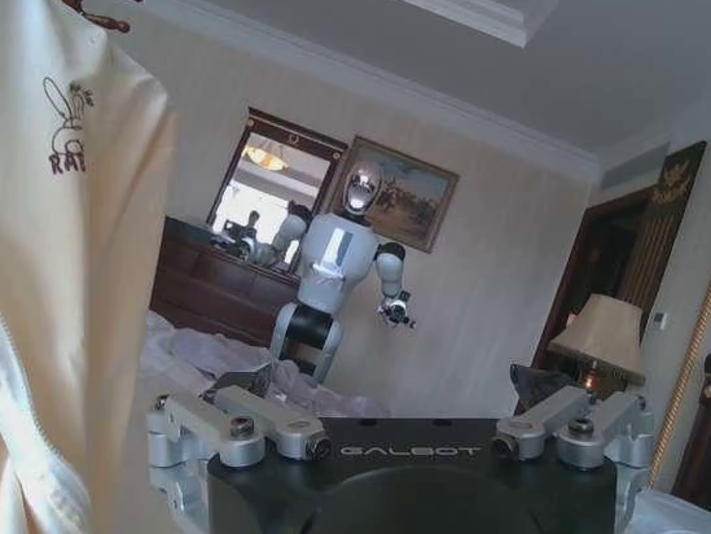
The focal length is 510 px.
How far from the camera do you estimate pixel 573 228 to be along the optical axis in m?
3.629

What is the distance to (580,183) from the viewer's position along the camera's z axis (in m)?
3.648

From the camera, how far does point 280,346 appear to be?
7.101 feet

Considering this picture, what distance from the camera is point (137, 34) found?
366.0 cm

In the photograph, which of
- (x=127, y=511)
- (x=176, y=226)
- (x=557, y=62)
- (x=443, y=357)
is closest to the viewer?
(x=127, y=511)

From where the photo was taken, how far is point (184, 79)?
11.956ft

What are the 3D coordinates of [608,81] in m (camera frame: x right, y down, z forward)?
(1.390, -1.024, 2.721)

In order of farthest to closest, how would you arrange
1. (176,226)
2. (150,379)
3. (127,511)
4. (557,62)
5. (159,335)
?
(176,226) > (557,62) > (159,335) > (150,379) > (127,511)

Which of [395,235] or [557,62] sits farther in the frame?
[395,235]

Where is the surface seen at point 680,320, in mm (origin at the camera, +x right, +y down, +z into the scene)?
(1430, 237, 2184)

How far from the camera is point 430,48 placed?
3092 mm

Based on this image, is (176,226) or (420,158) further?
(420,158)

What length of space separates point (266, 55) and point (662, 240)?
9.369 ft

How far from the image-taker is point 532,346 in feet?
11.743

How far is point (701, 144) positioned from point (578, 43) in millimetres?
800

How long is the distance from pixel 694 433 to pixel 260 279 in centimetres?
229.4

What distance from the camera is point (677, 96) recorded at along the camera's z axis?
2614 mm

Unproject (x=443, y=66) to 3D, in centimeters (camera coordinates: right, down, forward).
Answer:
(57.2, -129.8, 324.5)

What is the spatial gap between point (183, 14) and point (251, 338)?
7.955 ft

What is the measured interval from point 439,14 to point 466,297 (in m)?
1.851

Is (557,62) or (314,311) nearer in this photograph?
(314,311)

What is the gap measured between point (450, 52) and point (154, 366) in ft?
8.749

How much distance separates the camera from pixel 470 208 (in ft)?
11.928
